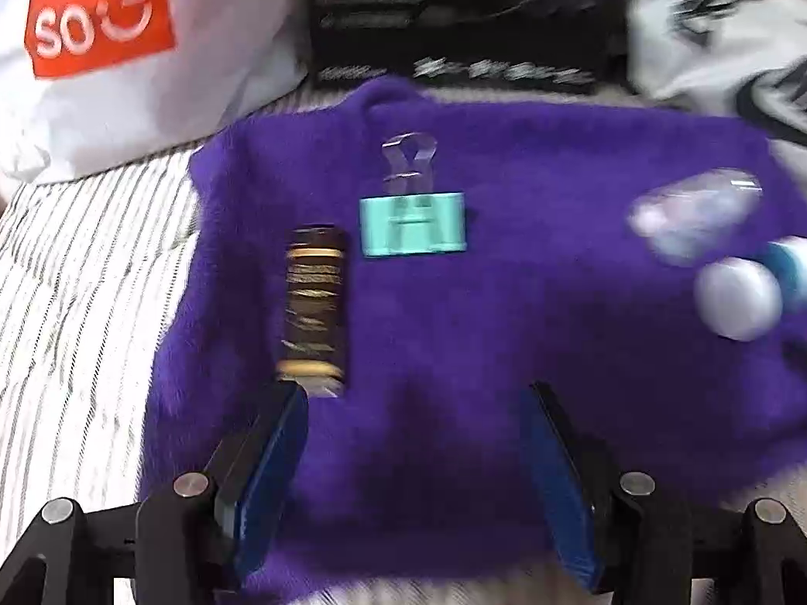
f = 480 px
In pixel coordinates with the origin at the top-left and y increasing downward, which has the smaller y value: the dark brown lighter or the green binder clip?
=> the green binder clip
If the items were numbered upward starting from the bottom of the picture, which of the green binder clip or the dark brown lighter gets the smaller number?
=> the dark brown lighter
